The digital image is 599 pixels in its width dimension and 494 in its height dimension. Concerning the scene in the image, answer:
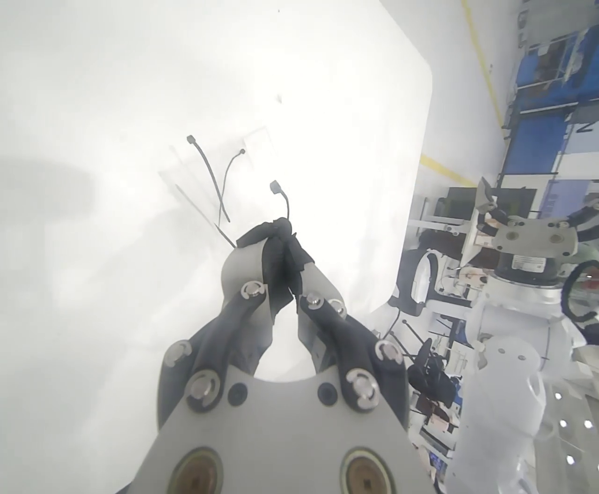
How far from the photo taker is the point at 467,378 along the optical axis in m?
0.311

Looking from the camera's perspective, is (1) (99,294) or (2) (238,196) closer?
(1) (99,294)

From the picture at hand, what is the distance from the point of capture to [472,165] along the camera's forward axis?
352.8 cm

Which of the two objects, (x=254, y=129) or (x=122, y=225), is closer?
(x=122, y=225)

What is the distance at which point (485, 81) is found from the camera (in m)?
2.942

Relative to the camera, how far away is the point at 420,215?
2.558 m

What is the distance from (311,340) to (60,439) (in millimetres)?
256

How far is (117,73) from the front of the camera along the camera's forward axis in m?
0.153

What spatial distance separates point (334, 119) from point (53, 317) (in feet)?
1.249

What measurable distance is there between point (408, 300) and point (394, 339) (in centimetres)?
111.0

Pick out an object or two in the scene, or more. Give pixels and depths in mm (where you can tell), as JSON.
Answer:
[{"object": "thin grey plastic zip tie", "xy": [276, 188]}, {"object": "white desk", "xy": [117, 93], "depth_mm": 155}]

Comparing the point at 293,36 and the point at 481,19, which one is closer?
the point at 293,36

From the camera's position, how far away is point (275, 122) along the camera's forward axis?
248 mm

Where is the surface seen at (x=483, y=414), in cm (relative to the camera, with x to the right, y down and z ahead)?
(27.2, 23.5, 29.0)

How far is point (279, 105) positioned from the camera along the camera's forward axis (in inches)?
9.73

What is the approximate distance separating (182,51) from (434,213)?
331.0 centimetres

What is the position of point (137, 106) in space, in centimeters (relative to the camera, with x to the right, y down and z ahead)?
(-11.9, -10.9, 16.4)

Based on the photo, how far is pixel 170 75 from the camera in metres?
0.173
